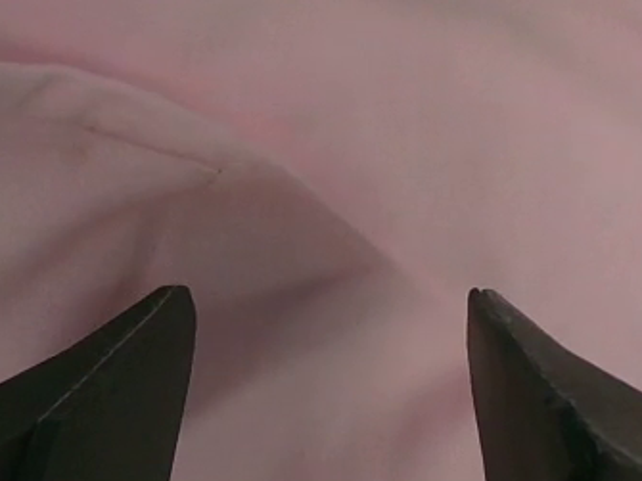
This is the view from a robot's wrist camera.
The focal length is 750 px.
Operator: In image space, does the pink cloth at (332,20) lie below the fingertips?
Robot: No.
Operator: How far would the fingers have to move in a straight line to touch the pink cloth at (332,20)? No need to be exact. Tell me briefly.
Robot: Around 59 mm to the pink cloth.
